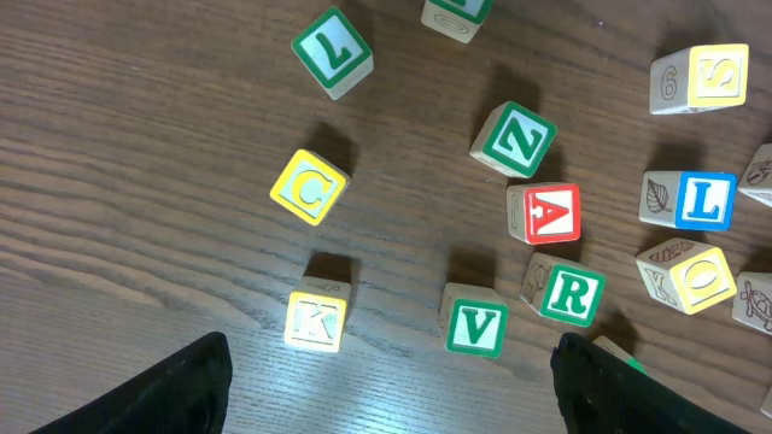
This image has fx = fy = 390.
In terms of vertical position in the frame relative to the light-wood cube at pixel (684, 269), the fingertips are further down.
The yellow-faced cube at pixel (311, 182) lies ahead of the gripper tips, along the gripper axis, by 5 inches.
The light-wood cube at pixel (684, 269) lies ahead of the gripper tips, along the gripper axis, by 4 inches.
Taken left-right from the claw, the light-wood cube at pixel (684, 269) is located 6 inches right.
